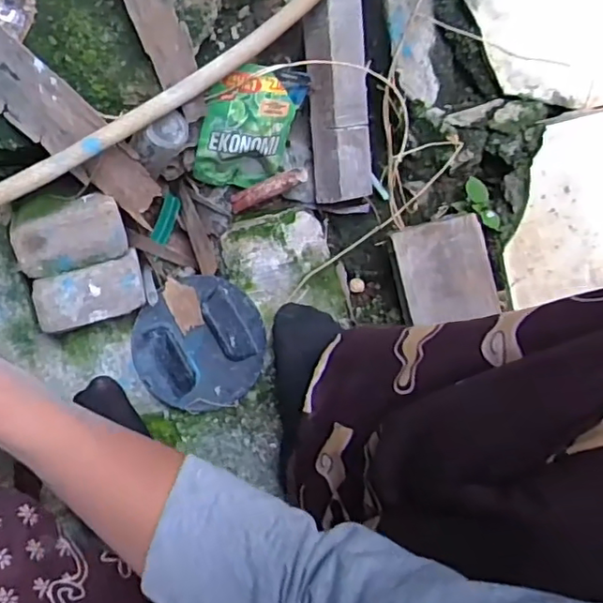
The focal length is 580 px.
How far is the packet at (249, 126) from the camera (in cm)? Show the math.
Edge pixels: (257, 64), (222, 187)
Physical size ≈ 14.0 cm
Apparent size = sqrt((257 - 222)^2 + (187 - 64)^2) = 128 px
Distance = focal length * physical size / apparent size = 580 * 14.0 / 128 = 63.4 cm
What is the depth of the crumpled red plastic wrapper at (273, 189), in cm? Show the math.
Edge pixels: (231, 207), (306, 171)
Physical size ≈ 9.9 cm
Apparent size = sqrt((306 - 231)^2 + (207 - 171)^2) = 83 px
Distance = focal length * physical size / apparent size = 580 * 9.9 / 83 = 69.2 cm
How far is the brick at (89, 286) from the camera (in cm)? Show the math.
Edge pixels: (35, 312), (142, 277)
Physical size ≈ 11.4 cm
Apparent size = sqrt((142 - 35)^2 + (312 - 277)^2) = 113 px
Distance = focal length * physical size / apparent size = 580 * 11.4 / 113 = 58.5 cm
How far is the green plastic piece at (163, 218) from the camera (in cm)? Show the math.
Edge pixels: (175, 195), (158, 244)
Physical size ≈ 6.5 cm
Apparent size = sqrt((175 - 158)^2 + (244 - 195)^2) = 52 px
Distance = focal length * physical size / apparent size = 580 * 6.5 / 52 = 72.5 cm
